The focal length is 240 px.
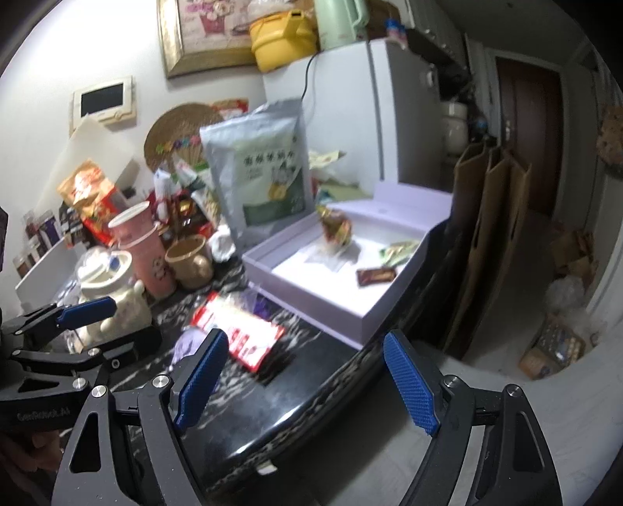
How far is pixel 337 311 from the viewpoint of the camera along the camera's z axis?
0.264 metres

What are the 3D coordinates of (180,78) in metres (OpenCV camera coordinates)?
(-0.429, -0.639, 0.545)

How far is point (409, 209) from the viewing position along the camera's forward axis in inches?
20.67

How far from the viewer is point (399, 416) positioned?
1.313ft

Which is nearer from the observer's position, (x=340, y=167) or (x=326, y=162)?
(x=326, y=162)

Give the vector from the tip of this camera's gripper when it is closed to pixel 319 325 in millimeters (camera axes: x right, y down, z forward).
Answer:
(15, 42, 179)

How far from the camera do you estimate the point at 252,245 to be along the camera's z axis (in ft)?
1.523

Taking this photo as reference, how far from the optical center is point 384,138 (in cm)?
53.4

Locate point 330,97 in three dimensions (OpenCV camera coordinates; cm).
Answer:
(6.9, -48.2, 56.6)

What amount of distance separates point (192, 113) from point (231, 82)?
309 millimetres

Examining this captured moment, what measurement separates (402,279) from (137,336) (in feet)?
0.988

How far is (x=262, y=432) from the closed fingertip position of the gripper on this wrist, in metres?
0.160

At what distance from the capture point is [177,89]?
0.559 m

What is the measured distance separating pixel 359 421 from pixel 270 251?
1.266 ft

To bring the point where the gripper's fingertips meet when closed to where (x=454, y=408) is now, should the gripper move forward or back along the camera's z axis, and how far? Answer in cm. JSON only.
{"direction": "back", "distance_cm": 7.0}

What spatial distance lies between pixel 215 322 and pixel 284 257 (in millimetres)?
190

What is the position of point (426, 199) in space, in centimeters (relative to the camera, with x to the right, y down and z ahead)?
(30.1, -16.5, 53.4)

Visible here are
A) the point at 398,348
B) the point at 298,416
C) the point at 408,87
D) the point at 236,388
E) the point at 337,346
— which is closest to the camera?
the point at 398,348

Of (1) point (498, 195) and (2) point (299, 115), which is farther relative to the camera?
(1) point (498, 195)

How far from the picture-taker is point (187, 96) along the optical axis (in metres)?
0.594

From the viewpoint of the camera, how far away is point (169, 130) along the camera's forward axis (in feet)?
1.611

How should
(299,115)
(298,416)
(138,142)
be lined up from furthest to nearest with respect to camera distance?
(138,142) > (299,115) > (298,416)

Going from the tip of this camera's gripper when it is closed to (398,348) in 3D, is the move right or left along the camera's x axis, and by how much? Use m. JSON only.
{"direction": "right", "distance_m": 0.041}

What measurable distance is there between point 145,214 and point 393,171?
0.578 m

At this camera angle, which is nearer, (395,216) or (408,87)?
(395,216)

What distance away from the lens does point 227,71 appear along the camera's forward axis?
2.081 feet

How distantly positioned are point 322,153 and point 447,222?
43.9 cm
